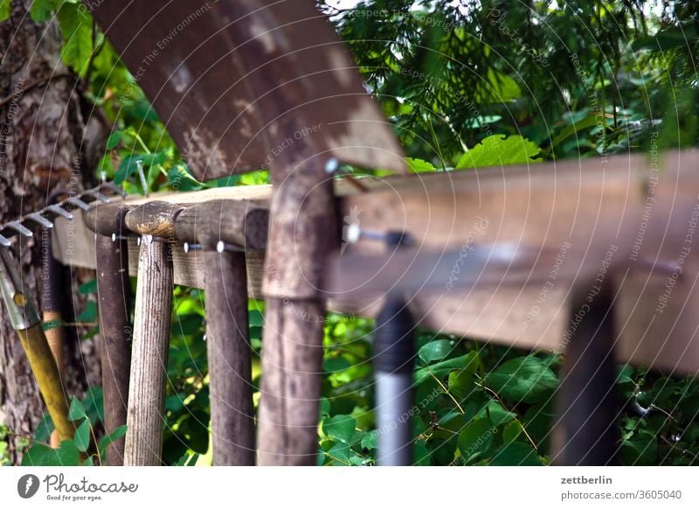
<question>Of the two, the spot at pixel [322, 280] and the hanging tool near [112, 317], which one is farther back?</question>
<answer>the hanging tool near [112, 317]</answer>
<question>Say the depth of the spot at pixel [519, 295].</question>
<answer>about 86.9 centimetres</answer>
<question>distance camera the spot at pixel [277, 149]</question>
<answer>about 96.0 centimetres</answer>
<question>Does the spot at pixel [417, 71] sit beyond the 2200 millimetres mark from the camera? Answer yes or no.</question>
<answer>no</answer>
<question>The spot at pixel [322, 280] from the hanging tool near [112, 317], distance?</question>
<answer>about 40.1 centimetres</answer>
